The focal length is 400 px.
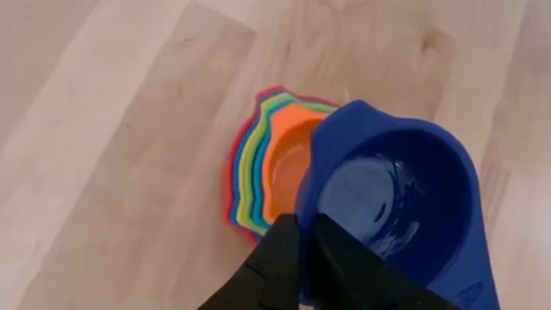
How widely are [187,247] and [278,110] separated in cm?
9.8

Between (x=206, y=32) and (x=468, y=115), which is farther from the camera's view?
(x=468, y=115)

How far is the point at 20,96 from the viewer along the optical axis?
0.218 m

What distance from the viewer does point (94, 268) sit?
0.690 feet

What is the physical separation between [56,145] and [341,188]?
0.567ft

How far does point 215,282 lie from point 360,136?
0.153 m

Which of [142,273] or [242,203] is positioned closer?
[242,203]

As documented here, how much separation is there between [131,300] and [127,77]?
0.420 ft

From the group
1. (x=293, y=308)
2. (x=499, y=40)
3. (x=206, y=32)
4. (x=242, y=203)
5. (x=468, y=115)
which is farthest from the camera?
(x=499, y=40)

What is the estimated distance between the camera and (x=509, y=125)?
0.311 meters

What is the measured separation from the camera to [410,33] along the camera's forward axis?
302 mm

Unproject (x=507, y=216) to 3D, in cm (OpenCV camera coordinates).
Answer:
(16.9, 4.5, 29.2)

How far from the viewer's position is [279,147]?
182 mm

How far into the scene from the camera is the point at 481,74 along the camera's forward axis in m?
0.313

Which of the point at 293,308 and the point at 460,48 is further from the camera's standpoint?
the point at 460,48

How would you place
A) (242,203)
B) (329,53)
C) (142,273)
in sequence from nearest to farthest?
(242,203)
(142,273)
(329,53)

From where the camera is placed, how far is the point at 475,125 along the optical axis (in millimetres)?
301

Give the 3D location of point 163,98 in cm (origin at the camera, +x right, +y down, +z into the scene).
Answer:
(-6.7, -3.4, 24.0)

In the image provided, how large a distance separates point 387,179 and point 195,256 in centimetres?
13.9

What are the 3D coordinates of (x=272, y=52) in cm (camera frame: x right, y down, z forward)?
(-0.2, -6.7, 26.7)

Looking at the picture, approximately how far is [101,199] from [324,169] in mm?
160

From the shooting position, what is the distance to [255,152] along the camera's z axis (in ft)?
0.595

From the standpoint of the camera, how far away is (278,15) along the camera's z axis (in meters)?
0.274
